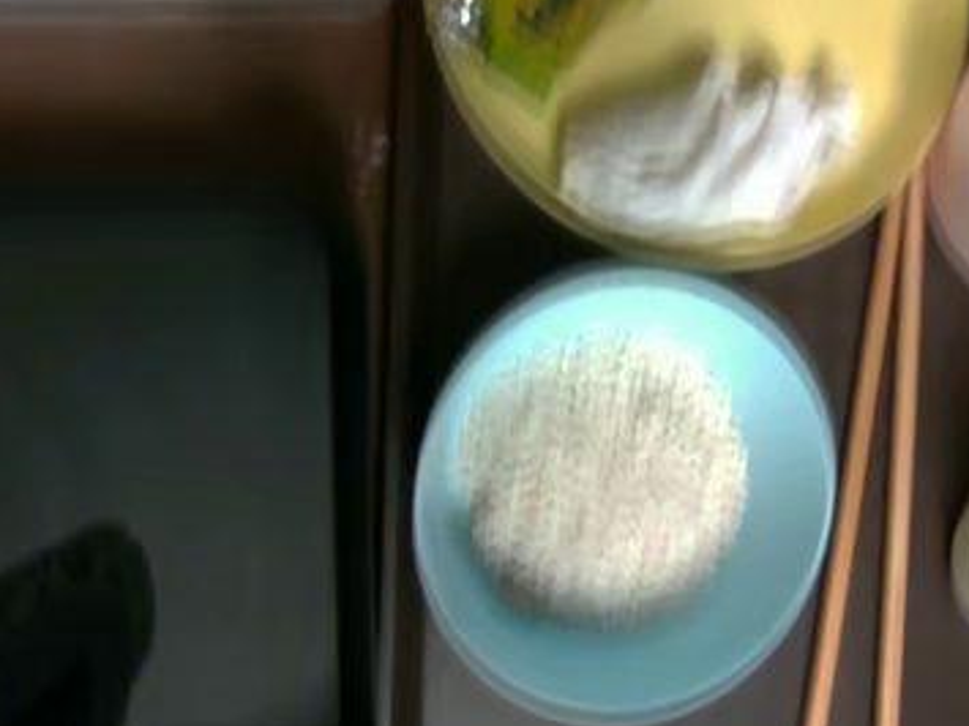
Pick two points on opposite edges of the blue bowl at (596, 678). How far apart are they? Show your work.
Physical size ≈ 12.2 cm
Edges: (425, 448), (822, 548)
Size in pixels = √((822 - 425)² + (548 - 448)²) = 409 px
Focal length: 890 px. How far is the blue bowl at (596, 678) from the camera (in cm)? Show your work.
Distance from the camera = focal length · physical size / size in pixels = 890 · 12.2 / 409 = 26.5 cm
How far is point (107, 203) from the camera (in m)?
0.252
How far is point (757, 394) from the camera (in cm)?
26.8
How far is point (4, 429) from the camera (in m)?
0.243
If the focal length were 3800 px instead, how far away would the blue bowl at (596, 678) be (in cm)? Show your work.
Distance from the camera = focal length · physical size / size in pixels = 3800 · 12.2 / 409 = 113.3 cm
